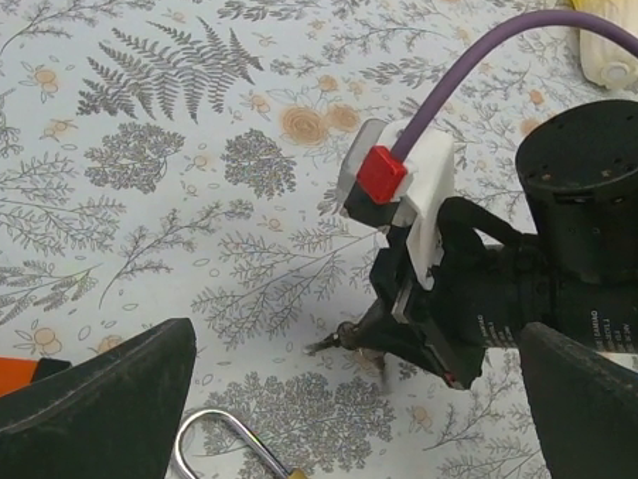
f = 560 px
Checking point (23, 132) against point (405, 202), the farther from the camera turns out to be point (23, 132).
The z-distance from the camera to point (367, 144) is 257 millimetres.
A straight line from point (570, 461) to point (405, 202) would be 152 millimetres long.
Point (565, 170) lies at roughly 203 millimetres from the camera.
Looking at point (534, 373) and point (570, 461), the camera sits closer to point (570, 461).
The depth of point (43, 385) is 100 millimetres.
